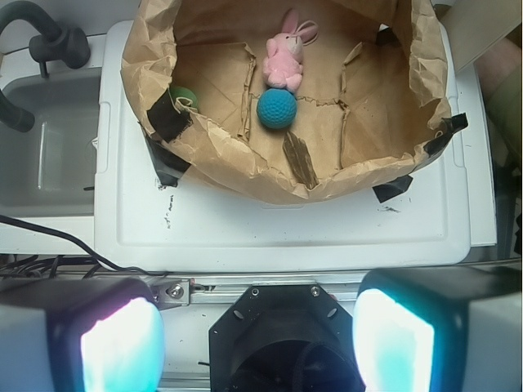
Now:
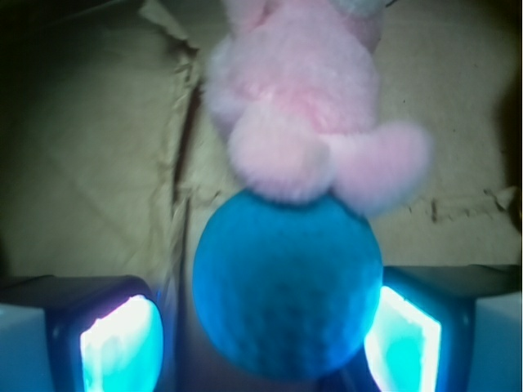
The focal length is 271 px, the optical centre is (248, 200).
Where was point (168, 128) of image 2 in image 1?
[247, 77]
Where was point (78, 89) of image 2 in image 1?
[219, 64]
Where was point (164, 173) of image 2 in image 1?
[246, 88]
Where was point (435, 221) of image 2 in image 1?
[317, 106]
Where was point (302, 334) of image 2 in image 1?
[278, 110]
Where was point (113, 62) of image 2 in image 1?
[230, 57]
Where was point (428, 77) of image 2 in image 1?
[320, 66]
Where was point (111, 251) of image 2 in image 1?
[231, 108]
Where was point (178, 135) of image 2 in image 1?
[250, 79]
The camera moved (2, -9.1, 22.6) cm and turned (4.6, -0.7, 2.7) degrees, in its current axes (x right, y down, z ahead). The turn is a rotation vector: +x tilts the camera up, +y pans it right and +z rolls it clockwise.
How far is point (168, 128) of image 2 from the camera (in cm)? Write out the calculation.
Same point in image 1: (247, 77)
Lens distortion: small
Corrected for the turn = (247, 77) rotated by (-4.6, 0.7, -2.7) degrees = (245, 102)
Shift in x = 245 − 168 = 77 px
Pixels from centre = 245 − 248 = -3 px
Depth = (focal length × move right − pixels from centre × move ahead) / shift = (271 × 2 − (-3) × 22.6) / 77 = (542 − (-67.8)) / 77 = 609.8 / 77 = 7.9 cm
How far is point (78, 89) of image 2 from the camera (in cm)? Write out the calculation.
Same point in image 1: (219, 64)
Lens distortion: too large to triangulate
Depth ≈ 8.3 cm
